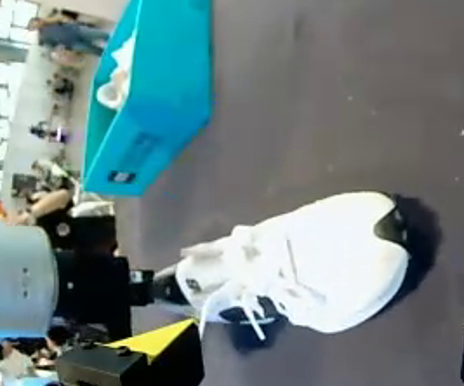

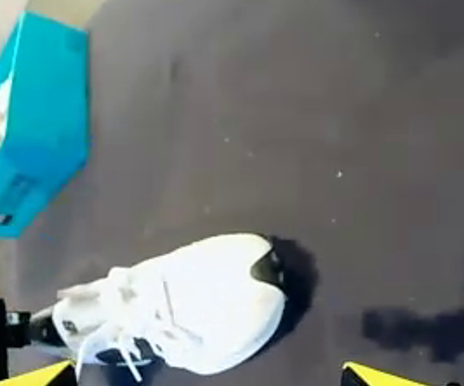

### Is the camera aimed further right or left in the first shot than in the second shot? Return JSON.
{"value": "left"}

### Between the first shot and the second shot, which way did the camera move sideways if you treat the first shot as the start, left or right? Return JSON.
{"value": "right"}

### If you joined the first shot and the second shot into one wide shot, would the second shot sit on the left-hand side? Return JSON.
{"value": "no"}

